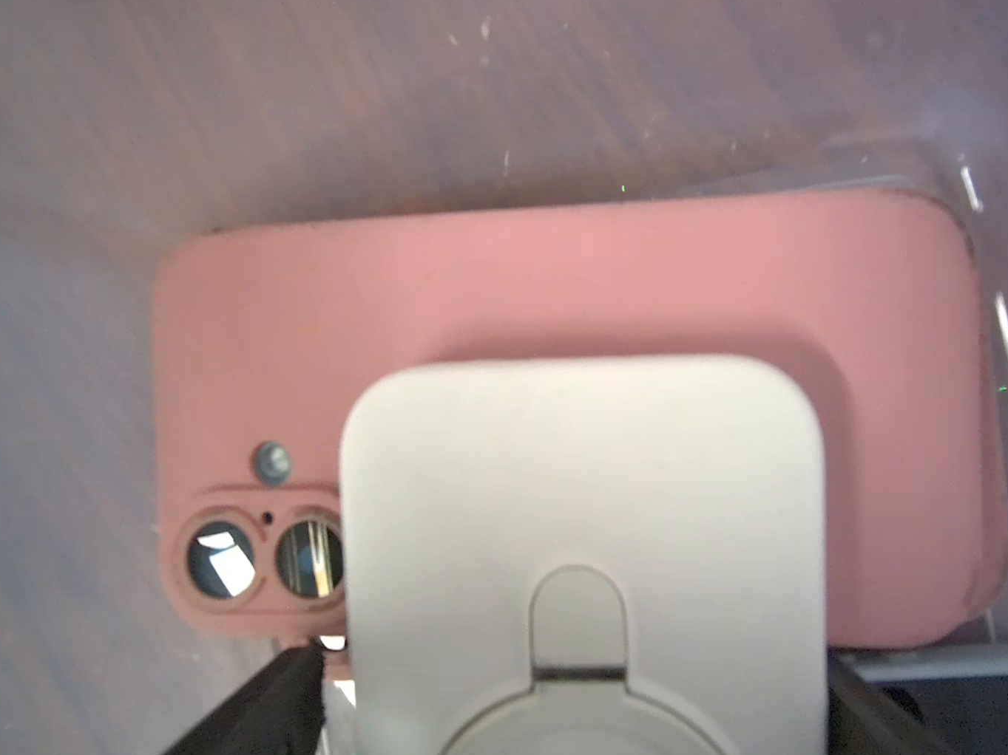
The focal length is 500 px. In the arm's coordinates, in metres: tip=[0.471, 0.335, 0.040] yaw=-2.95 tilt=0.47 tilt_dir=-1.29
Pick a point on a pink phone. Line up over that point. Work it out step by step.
Pink phone: at (492, 295)
Spot straight below the gripper: (528, 624)
Error right in the image ≈ -0.006 m
Error up in the image ≈ 0.067 m
Image right, in the arm's axes = (cos(yaw), sin(yaw)) = (cos(-2.95), sin(-2.95)) = (-0.982, -0.190)
Image up, in the arm's axes = (-sin(yaw), cos(yaw)) = (0.190, -0.982)
Move = error right × image right + error up × image up = -0.006 × (-0.982, -0.190) + 0.067 × (0.190, -0.982) = (0.019, -0.065) m
New position = tip + move = (0.471, 0.335) + (0.019, -0.065) = (0.490, 0.270) m
Distance to move = √(0.019² + (-0.065)²) = 0.068 m
Lined up to begin with (within 0.02 m)? 0.068 ≥ 0.02, so no
